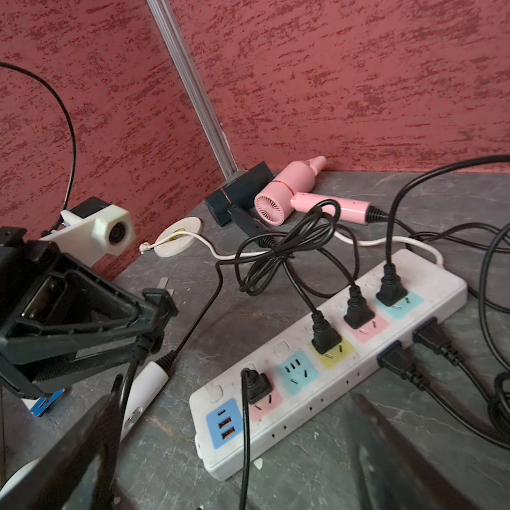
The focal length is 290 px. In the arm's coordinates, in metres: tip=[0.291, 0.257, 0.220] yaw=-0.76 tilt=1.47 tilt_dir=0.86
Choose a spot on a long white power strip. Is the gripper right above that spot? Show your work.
Long white power strip: pixel (437, 287)
Spot straight below the gripper: below the picture
Error right in the picture ≈ 0.152 m
Error up in the picture ≈ 0.173 m
Picture right, in the arm's axes = (cos(yaw), sin(yaw)) = (cos(-0.76), sin(-0.76)) = (0.725, -0.689)
Picture up, in the arm's axes = (-sin(yaw), cos(yaw)) = (0.689, 0.725)
Move = error right × picture right + error up × picture up = 0.152 × (0.725, -0.689) + 0.173 × (0.689, 0.725) = (0.229, 0.021) m
Target = tip + move = (0.291, 0.257) + (0.229, 0.021) = (0.520, 0.278) m
Length of the move = √(0.229² + 0.021²) = 0.230 m
Lined up (within 0.02 m)? 0.230 ≥ 0.02, so no
